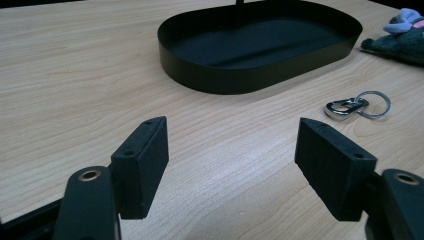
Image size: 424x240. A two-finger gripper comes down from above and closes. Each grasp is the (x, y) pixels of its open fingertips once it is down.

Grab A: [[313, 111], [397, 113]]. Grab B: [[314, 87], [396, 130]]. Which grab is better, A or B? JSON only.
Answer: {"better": "A", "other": "slips"}

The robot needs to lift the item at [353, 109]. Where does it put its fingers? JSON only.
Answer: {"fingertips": [[324, 120], [375, 95]]}

